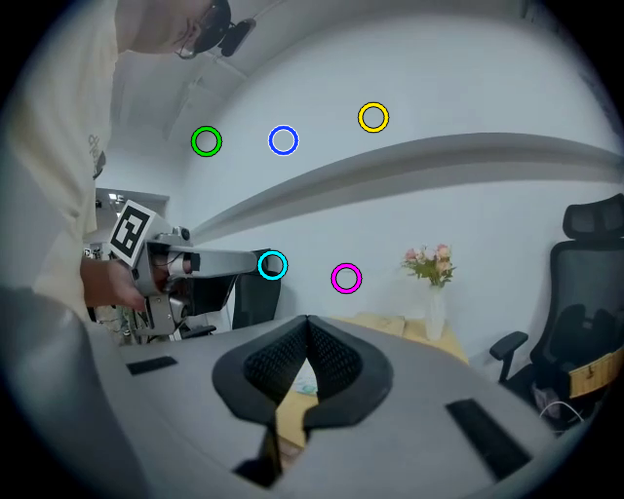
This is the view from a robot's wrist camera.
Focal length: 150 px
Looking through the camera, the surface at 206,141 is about 1.413 m away.
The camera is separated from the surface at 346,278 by 0.752 m.
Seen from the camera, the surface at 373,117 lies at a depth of 0.496 m.
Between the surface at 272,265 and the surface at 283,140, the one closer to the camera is the surface at 283,140.
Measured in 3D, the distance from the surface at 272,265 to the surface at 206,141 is 1.862 m.
